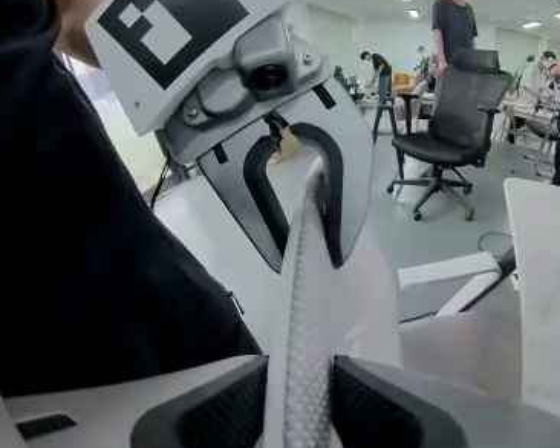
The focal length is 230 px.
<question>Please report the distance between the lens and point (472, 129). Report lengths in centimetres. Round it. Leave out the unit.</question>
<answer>124</answer>
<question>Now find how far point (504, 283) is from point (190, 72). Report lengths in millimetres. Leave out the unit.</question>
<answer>1527</answer>
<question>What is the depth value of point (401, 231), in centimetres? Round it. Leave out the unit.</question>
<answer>137</answer>
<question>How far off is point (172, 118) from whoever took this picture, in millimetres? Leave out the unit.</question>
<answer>123</answer>
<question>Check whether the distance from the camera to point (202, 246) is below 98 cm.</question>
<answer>no</answer>
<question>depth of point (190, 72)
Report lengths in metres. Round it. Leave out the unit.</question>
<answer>0.09</answer>
